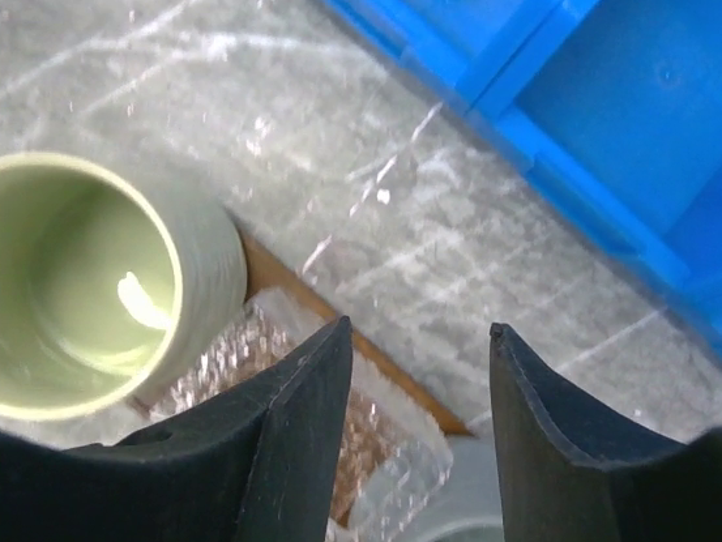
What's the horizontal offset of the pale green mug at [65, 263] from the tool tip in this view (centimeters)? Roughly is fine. Left 17cm.
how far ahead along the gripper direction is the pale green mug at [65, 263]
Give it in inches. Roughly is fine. 3in.
